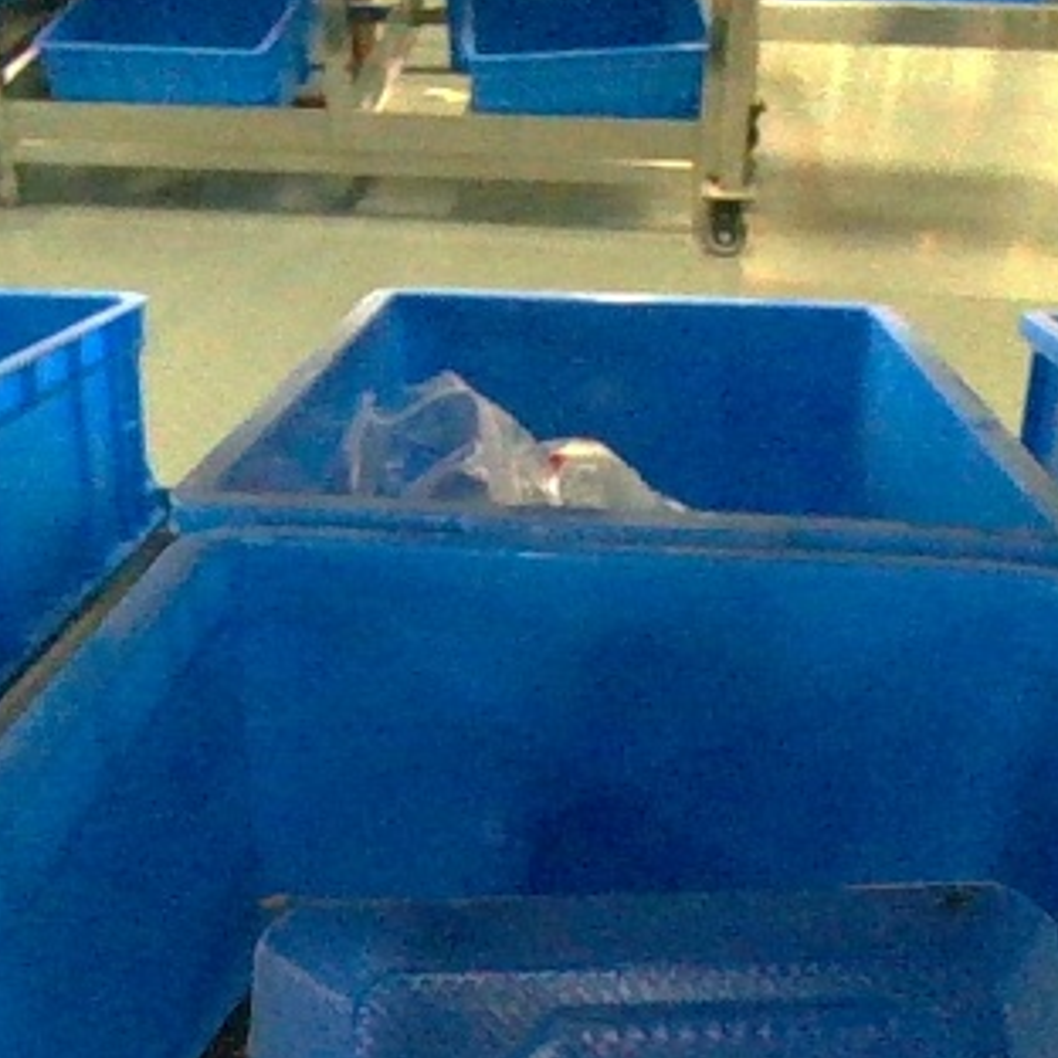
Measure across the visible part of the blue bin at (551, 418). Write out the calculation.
True span ≈ 34.0 cm
Edge pixels: (266, 405), (1008, 439)
Apparent span = √((1008 − 266)² + (439 − 405)²) = 743 px
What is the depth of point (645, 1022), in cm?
6.8
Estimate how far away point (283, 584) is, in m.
0.497
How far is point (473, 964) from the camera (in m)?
0.069
